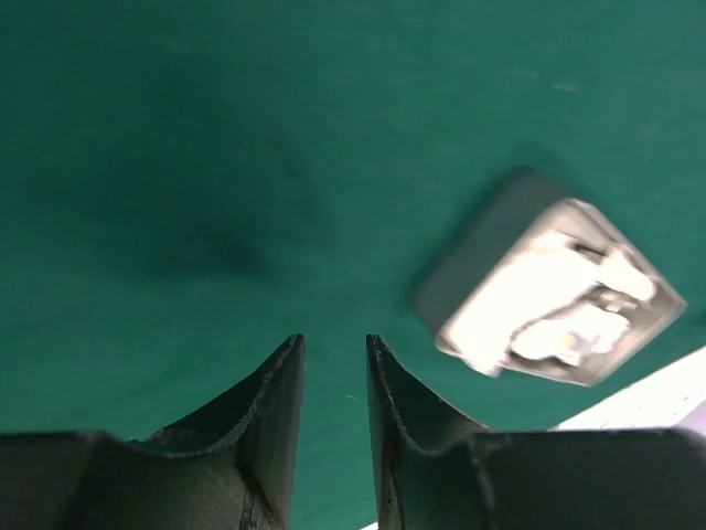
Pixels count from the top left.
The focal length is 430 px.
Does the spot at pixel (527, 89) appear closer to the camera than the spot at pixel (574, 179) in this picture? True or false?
True.
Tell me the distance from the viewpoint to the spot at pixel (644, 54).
16.8 centimeters or so.
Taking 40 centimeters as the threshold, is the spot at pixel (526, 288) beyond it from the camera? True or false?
False.
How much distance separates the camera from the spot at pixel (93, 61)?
Estimated at 9.8 centimeters.
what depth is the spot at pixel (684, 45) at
Maybe 17.3 centimeters.
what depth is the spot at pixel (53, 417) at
That's 16.3 centimeters.
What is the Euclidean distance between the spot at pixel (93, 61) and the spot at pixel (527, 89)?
Roughly 13.7 centimeters.
